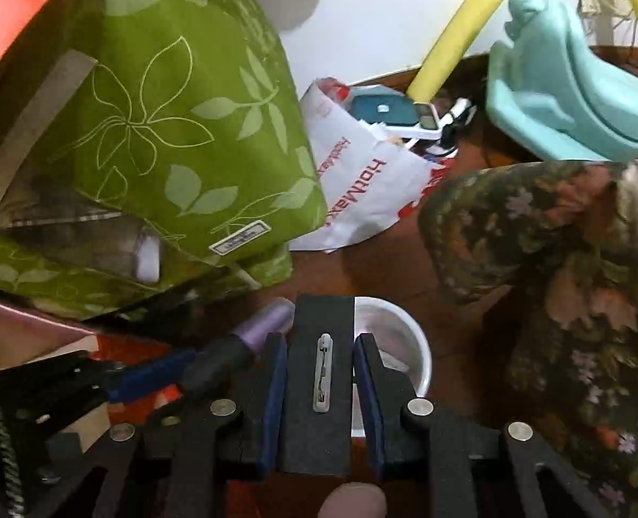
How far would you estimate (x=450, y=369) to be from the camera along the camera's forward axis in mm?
539

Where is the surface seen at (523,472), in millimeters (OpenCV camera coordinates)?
(44, 46, 50)

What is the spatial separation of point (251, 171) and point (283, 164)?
0.030 m

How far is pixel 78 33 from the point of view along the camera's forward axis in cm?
9.7

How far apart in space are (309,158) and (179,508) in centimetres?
29.5

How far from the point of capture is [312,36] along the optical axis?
22.13 inches

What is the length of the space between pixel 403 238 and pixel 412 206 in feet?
0.222

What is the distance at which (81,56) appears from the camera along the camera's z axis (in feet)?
0.356

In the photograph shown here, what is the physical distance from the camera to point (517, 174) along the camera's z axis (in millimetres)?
202

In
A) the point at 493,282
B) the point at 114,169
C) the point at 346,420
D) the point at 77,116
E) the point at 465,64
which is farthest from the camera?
the point at 465,64

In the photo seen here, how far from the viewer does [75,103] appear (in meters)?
0.130

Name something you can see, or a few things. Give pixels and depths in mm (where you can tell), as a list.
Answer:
- floral cloth (620,284)
- green leaf-print bag (174,134): 183 mm
- small silver clip (323,381): 110 mm
- white HotMax bag (368,182): 533 mm

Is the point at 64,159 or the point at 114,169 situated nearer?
the point at 64,159

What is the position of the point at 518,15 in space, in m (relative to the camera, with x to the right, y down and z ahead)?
(0.344, -0.418, 0.376)

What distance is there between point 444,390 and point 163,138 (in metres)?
0.566

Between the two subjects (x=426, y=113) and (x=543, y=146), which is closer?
(x=543, y=146)

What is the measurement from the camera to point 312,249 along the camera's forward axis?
0.671 metres

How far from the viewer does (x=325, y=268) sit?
0.670 m
